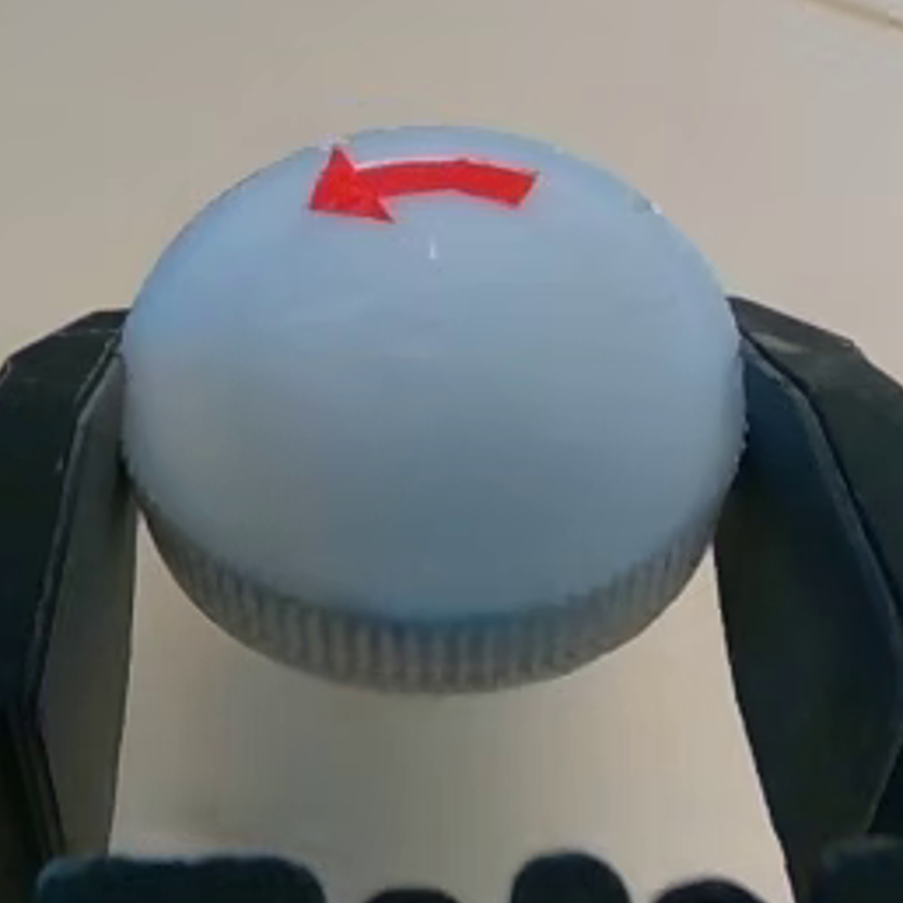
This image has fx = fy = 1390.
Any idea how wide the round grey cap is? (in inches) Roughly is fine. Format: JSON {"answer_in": 2}
